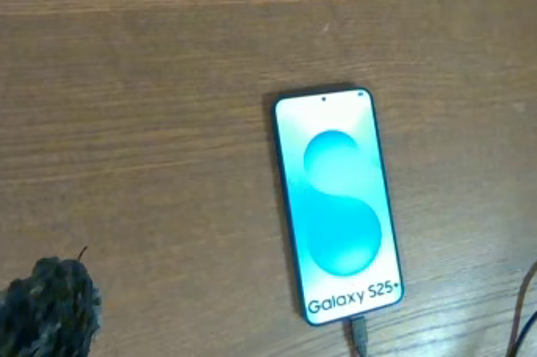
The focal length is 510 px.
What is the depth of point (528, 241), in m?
0.425
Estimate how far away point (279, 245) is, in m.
0.351
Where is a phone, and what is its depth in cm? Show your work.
Location: (342, 232)
Edge pixels: (319, 93), (355, 313)
Apparent size = √((355 - 319)² + (313 - 93)²) = 223 px
True size ≈ 15.6 cm
Depth = focal length × true size / apparent size = 510 × 15.6 / 223 = 35.7 cm
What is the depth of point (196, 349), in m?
0.324
